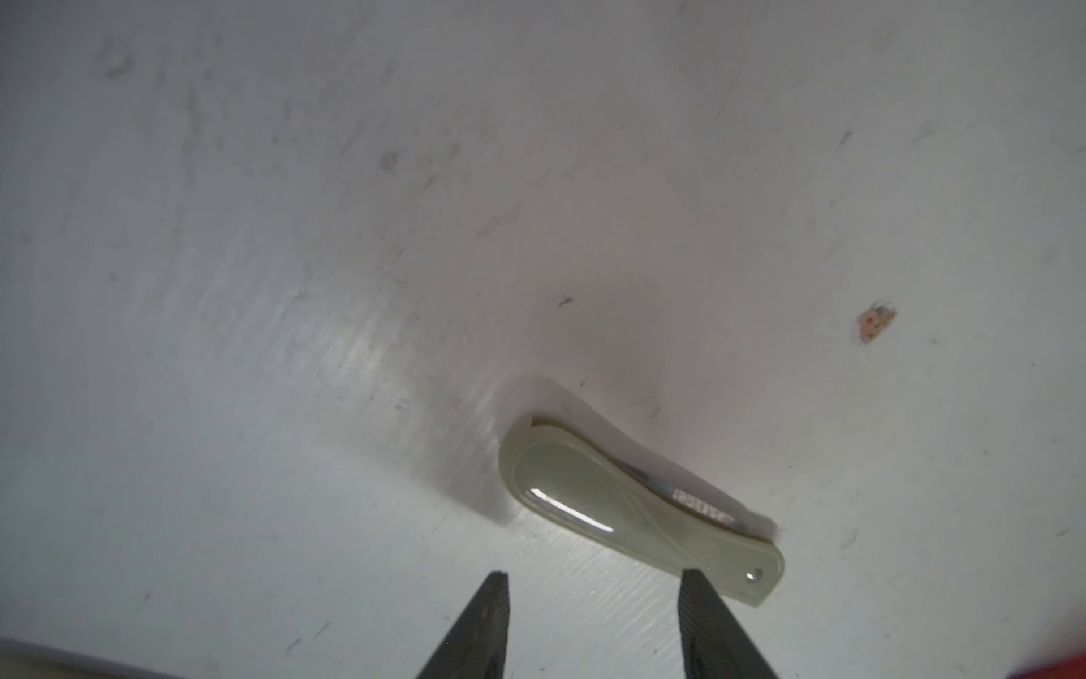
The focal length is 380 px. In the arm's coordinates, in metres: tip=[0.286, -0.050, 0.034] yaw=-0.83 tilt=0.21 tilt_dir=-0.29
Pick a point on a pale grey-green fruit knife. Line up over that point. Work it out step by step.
Pale grey-green fruit knife: pixel (623, 499)
Spot straight below the gripper: (554, 521)
Gap right in the image ~ 0.019 m
Gap up in the image ~ 0.010 m
Image right, in the arm's axes = (cos(yaw), sin(yaw)) = (cos(-0.83), sin(-0.83)) = (0.675, -0.738)
Image up, in the arm's axes = (-sin(yaw), cos(yaw)) = (0.738, 0.675)
Move = gap right * image right + gap up * image up = 0.019 * (0.675, -0.738) + 0.010 * (0.738, 0.675) = (0.020, -0.007) m
Target = tip + move = (0.286, -0.050) + (0.020, -0.007) = (0.306, -0.057) m
Length of the move = sqrt(0.020**2 + (-0.007)**2) = 0.021 m
Lined up before the move (within 0.02 m)? 0.021 >= 0.02, so no
